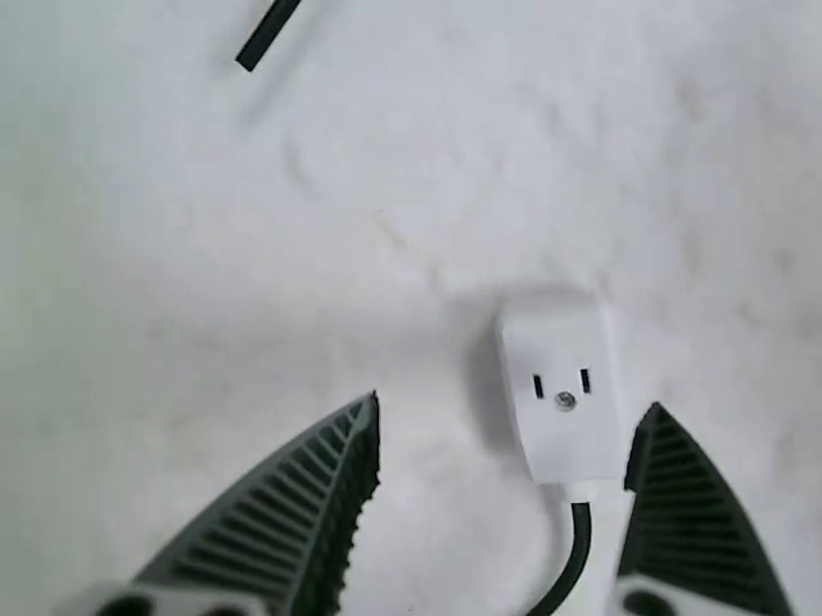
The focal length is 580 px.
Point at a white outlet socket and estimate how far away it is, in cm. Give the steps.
Location: (560, 385)
Opposite edges: (509, 396), (614, 381)
Apparent span = sqrt((614 - 509)^2 + (396 - 381)^2) = 106 px
Real span ≈ 2.7 cm
Distance = focal length * real span / apparent span = 580 * 2.7 / 106 = 14.8 cm
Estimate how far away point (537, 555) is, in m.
0.17
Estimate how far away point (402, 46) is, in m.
0.14
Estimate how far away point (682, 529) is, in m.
0.08
